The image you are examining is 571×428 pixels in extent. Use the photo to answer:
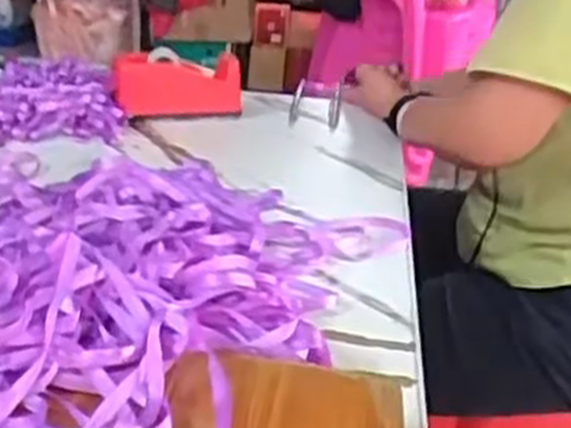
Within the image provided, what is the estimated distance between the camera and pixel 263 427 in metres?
0.50

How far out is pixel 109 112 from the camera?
3.497ft

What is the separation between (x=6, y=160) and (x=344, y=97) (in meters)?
0.47

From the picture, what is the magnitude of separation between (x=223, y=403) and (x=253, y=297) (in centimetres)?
12.6

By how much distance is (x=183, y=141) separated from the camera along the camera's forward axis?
1107 millimetres

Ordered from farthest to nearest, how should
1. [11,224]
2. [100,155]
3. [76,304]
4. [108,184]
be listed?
[100,155] → [108,184] → [11,224] → [76,304]

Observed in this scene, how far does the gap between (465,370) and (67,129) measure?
0.51 meters

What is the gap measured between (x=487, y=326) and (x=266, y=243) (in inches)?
13.57

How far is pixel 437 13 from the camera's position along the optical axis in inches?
103.86

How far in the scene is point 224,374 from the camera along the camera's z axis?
0.52m

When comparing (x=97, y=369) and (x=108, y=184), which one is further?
(x=108, y=184)

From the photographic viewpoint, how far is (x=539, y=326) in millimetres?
1039

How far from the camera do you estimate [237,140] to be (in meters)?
1.12

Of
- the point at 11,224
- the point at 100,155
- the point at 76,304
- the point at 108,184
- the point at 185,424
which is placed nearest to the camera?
the point at 185,424

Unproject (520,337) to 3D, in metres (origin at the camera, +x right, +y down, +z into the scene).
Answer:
(0.249, 0.132, 1.039)

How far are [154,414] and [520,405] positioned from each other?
67.7 cm

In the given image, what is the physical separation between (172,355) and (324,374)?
0.297 ft

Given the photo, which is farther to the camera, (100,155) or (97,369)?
(100,155)

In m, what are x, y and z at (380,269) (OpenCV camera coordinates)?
(0.079, 0.047, 0.799)

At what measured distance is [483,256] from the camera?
1.12m

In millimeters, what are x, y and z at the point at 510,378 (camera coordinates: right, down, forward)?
(242, 179, 1053)

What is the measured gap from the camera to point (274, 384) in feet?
1.77
